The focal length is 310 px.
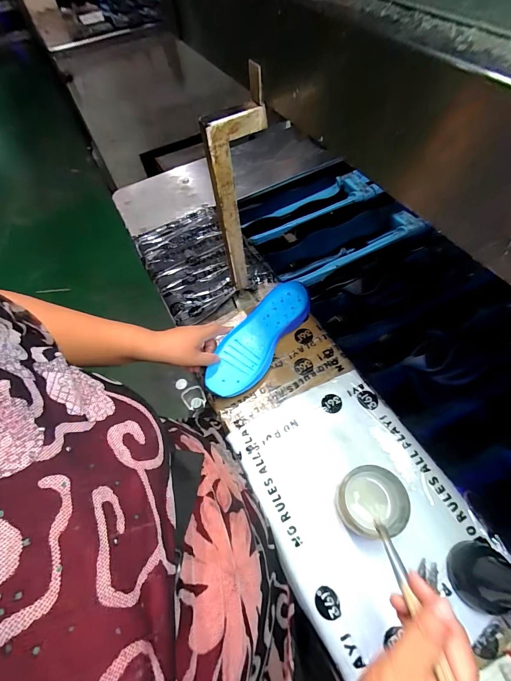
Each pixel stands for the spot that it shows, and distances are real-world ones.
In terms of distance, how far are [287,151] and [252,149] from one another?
102mm

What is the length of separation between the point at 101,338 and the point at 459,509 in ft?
1.778

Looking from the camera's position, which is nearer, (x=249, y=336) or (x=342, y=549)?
(x=342, y=549)

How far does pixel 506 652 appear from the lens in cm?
34.5

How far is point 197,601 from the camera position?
252mm

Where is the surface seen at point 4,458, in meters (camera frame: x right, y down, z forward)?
(-0.125, 0.059, 0.158)

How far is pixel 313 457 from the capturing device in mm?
471

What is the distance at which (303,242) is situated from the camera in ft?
2.709

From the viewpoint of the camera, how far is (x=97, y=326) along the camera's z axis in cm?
44.1

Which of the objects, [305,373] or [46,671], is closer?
[46,671]

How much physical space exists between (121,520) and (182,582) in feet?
0.335

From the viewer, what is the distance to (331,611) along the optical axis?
37.4cm

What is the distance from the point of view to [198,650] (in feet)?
0.778

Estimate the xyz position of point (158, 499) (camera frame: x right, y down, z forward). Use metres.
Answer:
(-0.069, 0.113, 0.223)

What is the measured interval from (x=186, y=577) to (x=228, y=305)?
1.515ft

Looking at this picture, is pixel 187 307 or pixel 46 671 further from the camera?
pixel 187 307

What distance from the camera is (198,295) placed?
643 millimetres

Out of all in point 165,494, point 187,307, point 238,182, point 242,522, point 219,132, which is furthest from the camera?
point 238,182

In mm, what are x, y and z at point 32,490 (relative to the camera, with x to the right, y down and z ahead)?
(-115, 77, 163)

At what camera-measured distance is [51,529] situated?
162 millimetres

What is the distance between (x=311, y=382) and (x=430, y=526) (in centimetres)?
25.1

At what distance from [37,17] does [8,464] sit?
77.80 inches

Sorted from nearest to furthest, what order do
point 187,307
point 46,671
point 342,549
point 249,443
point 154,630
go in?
point 46,671 → point 154,630 → point 342,549 → point 249,443 → point 187,307
